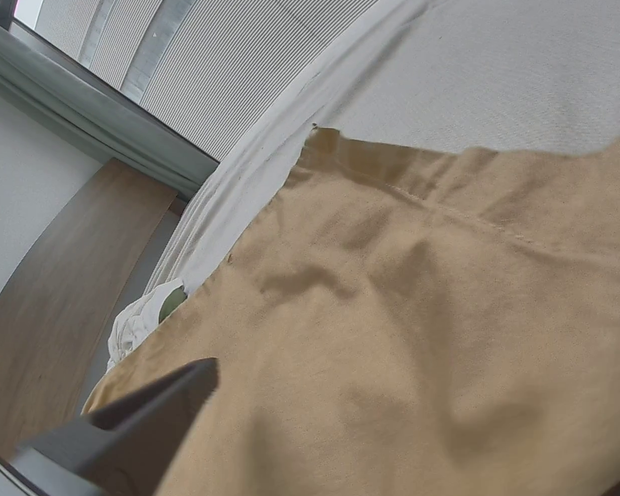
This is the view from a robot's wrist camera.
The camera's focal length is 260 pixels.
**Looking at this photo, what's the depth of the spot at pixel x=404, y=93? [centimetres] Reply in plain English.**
The z-distance from the camera to the spot at pixel x=404, y=93 is 16 cm.

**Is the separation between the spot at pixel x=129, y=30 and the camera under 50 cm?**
No

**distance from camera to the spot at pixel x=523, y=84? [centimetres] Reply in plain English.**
The distance between the lens and the spot at pixel x=523, y=84 is 8 cm.

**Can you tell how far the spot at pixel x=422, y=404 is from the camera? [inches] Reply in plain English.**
The distance between the lens and the spot at pixel x=422, y=404 is 3 in.

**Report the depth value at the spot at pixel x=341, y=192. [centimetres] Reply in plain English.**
In camera coordinates, the spot at pixel x=341, y=192 has a depth of 15 cm.

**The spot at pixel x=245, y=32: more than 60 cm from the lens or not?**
Yes

